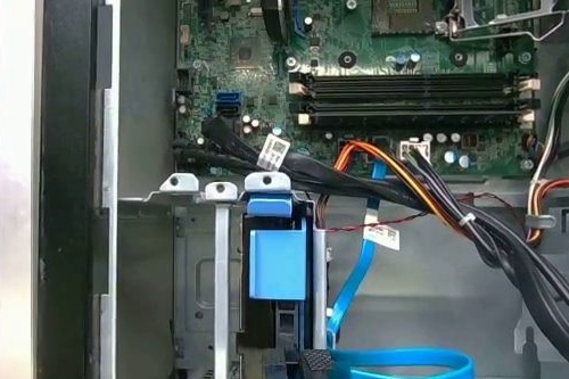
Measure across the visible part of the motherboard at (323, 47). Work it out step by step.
True span ≈ 24.2 cm
Edges: (178, 47), (534, 47)
Apparent span = 534 − 178 = 356 px
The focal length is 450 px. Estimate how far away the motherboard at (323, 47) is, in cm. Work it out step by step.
Depth = focal length × true span / apparent span = 450 × 24.2 / 356 = 30.6 cm
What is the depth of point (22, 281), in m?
0.347
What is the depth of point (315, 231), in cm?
18.2
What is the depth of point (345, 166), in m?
0.276
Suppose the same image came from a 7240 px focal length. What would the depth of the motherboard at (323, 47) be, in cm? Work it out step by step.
Depth = focal length × true span / apparent span = 7240 × 24.2 / 356 = 492.2 cm
